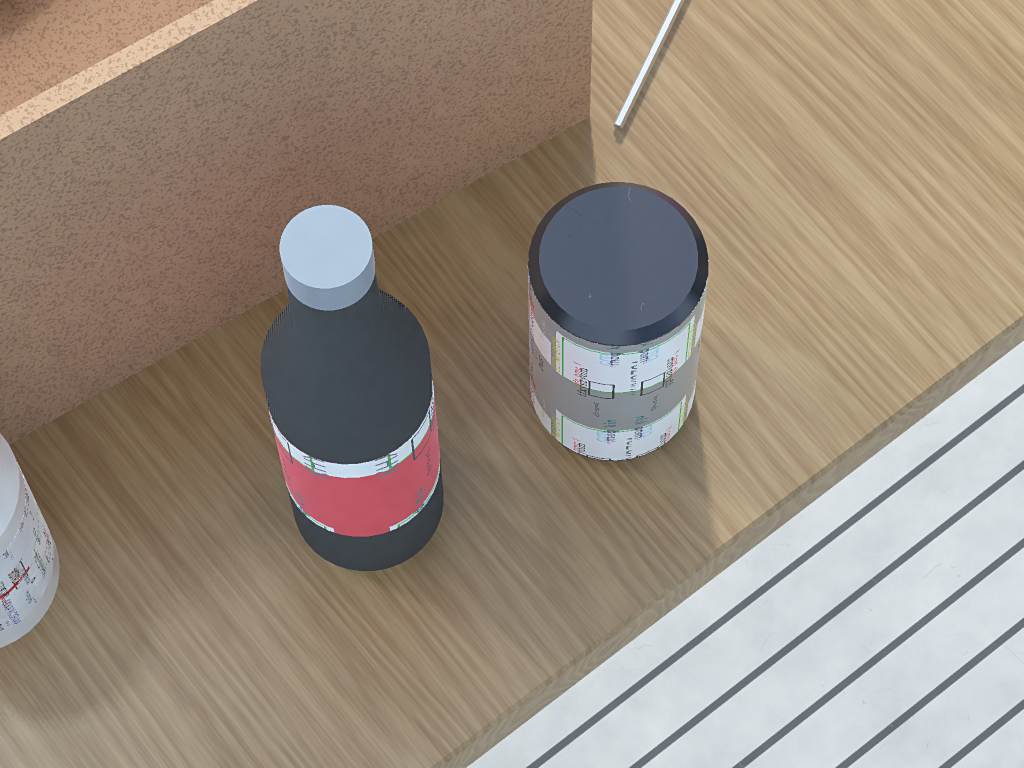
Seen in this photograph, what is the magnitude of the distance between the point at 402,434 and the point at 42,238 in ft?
0.483

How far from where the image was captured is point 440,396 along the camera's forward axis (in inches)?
45.74

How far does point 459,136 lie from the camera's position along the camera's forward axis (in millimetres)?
1156

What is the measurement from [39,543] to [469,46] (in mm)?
249

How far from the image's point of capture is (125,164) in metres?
1.023

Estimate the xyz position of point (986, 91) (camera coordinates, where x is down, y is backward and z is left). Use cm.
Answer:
(-12.3, -121.3, -19.9)

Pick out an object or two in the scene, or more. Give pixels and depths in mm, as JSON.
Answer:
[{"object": "bottle", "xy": [351, 400], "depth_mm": 992}]

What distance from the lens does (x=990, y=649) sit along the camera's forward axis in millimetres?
1936

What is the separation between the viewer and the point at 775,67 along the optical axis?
1.219 metres

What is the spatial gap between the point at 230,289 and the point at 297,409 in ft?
0.536

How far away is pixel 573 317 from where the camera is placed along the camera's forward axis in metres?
1.041

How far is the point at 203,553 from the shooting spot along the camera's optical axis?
1.137m

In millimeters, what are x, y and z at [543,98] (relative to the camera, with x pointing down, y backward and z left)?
(-116, -1171, -13)

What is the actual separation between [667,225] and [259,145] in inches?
6.05

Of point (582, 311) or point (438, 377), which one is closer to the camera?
point (582, 311)

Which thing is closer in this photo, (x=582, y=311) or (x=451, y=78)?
(x=582, y=311)

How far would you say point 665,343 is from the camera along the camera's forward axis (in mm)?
1051

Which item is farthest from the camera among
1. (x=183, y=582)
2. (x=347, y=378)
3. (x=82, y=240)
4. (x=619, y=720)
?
(x=619, y=720)
